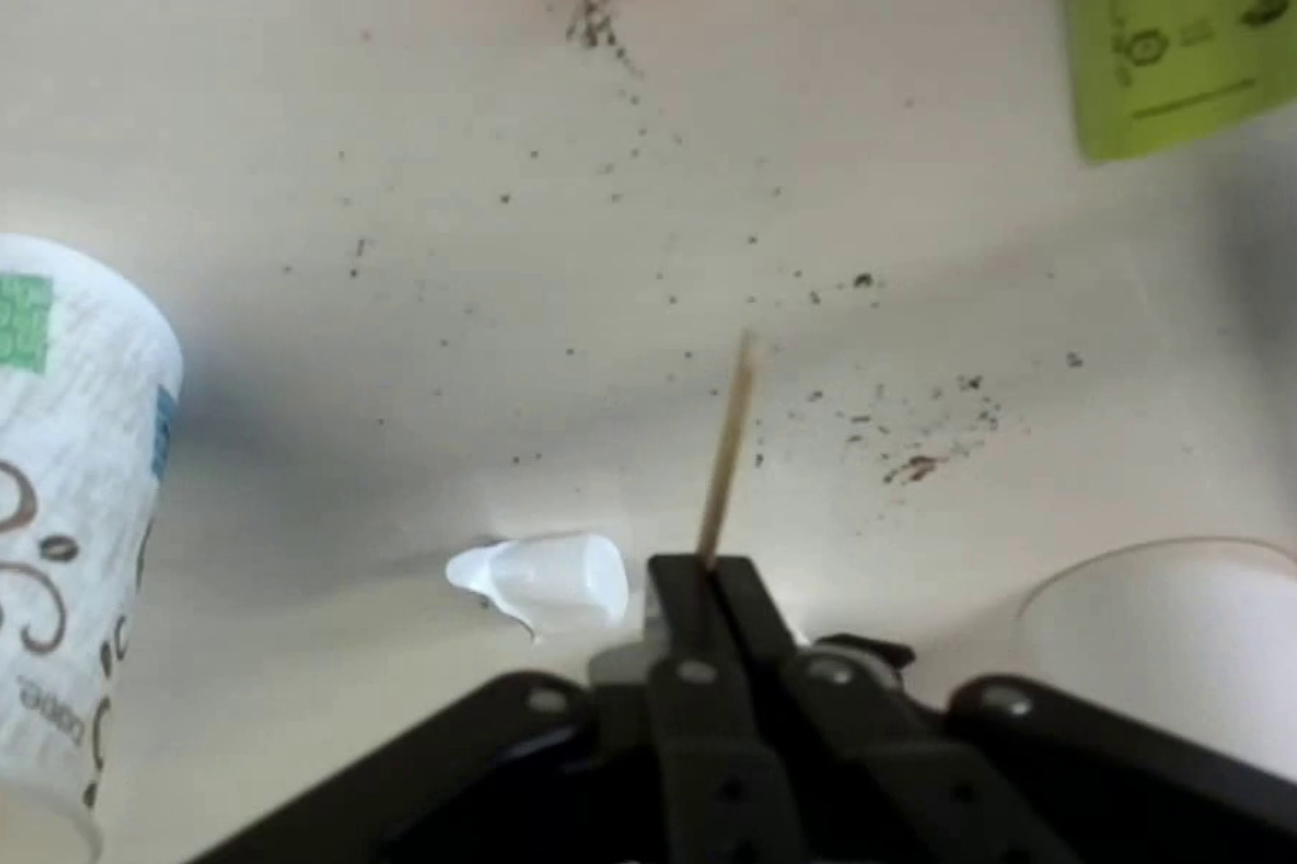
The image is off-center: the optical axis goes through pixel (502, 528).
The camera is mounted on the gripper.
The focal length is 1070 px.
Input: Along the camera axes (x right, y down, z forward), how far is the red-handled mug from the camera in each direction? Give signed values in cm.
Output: (17.9, 3.7, 27.0)
